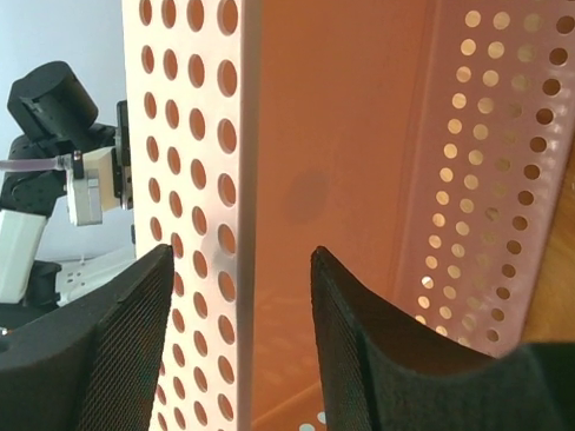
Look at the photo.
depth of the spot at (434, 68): 28.2 cm
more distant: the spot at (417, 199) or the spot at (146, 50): The spot at (417, 199)
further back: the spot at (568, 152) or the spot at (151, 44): The spot at (568, 152)
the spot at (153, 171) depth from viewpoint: 16.6 cm
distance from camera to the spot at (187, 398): 17.7 cm
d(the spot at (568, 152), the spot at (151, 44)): 21.3 cm
